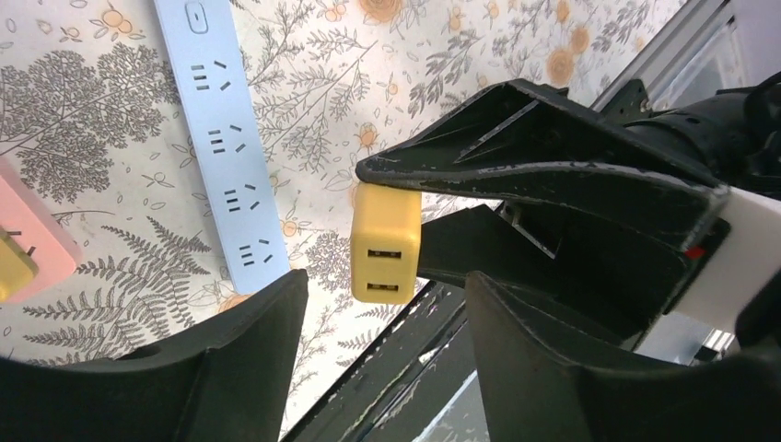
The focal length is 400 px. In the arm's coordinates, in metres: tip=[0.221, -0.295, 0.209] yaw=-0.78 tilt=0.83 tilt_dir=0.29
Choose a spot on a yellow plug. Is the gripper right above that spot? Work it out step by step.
Yellow plug: pixel (386, 216)
Where the gripper would land: (384, 274)
Gap right in the image ≈ 0.001 m
Gap up in the image ≈ 0.022 m
Image right, in the arm's axes = (cos(yaw), sin(yaw)) = (cos(-0.78), sin(-0.78)) = (0.711, -0.703)
Image up, in the arm's axes = (-sin(yaw), cos(yaw)) = (0.703, 0.711)
Move = gap right × image right + gap up × image up = 0.001 × (0.711, -0.703) + 0.022 × (0.703, 0.711) = (0.016, 0.015) m
Target = tip + move = (0.221, -0.295) + (0.016, 0.015) = (0.237, -0.280) m
Length of the move = √(0.016² + 0.015²) = 0.022 m
Lined up (within 0.02 m)? 0.022 ≥ 0.02, so no
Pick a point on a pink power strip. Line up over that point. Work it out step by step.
Pink power strip: pixel (39, 235)
Where the gripper would land: (384, 274)
Gap right in the image ≈ -0.146 m
Gap up in the image ≈ -0.002 m
Image right, in the arm's axes = (cos(yaw), sin(yaw)) = (cos(-0.78), sin(-0.78)) = (0.711, -0.703)
Image up, in the arm's axes = (-sin(yaw), cos(yaw)) = (0.703, 0.711)
Move = gap right × image right + gap up × image up = -0.146 × (0.711, -0.703) + (-0.002) × (0.703, 0.711) = (-0.105, 0.101) m
Target = tip + move = (0.221, -0.295) + (-0.105, 0.101) = (0.116, -0.194) m
Length of the move = √((-0.105)² + 0.101²) = 0.146 m
Lined up to begin with (within 0.02 m)? 0.146 ≥ 0.02, so no
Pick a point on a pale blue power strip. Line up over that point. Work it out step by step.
Pale blue power strip: pixel (196, 22)
Where the gripper would land: (384, 274)
Gap right in the image ≈ -0.051 m
Gap up in the image ≈ 0.130 m
Image right, in the arm's axes = (cos(yaw), sin(yaw)) = (cos(-0.78), sin(-0.78)) = (0.711, -0.703)
Image up, in the arm's axes = (-sin(yaw), cos(yaw)) = (0.703, 0.711)
Move = gap right × image right + gap up × image up = -0.051 × (0.711, -0.703) + 0.130 × (0.703, 0.711) = (0.055, 0.128) m
Target = tip + move = (0.221, -0.295) + (0.055, 0.128) = (0.276, -0.167) m
Length of the move = √(0.055² + 0.128²) = 0.139 m
Lined up to begin with (within 0.02 m)? 0.139 ≥ 0.02, so no
